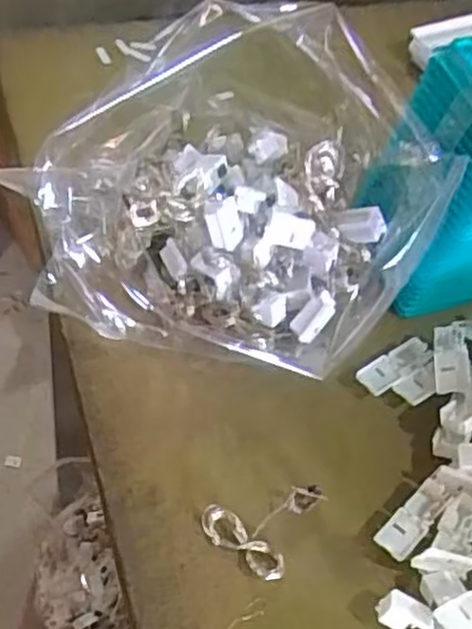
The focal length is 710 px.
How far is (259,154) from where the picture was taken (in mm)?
497

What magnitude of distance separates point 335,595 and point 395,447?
0.106 m

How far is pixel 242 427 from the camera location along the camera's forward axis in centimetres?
42.5

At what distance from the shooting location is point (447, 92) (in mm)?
450

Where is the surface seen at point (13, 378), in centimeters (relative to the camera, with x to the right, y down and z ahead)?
(-40.0, 11.6, 123.3)

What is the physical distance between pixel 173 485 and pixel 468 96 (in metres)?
0.262

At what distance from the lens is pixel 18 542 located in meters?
1.041

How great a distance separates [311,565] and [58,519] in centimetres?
52.5

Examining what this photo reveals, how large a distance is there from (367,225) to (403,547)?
7.89 inches

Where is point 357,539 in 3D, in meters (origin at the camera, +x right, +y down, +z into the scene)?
(0.068, 0.127, 0.391)

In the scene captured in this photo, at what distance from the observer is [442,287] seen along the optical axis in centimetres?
49.4

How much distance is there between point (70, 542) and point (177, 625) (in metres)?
0.515

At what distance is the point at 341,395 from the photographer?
0.459 m

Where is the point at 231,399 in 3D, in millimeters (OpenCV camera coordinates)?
(-3, 54, 436)

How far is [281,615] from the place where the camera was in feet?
1.155

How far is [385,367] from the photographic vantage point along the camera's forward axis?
0.462 meters

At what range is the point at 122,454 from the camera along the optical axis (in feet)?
1.311
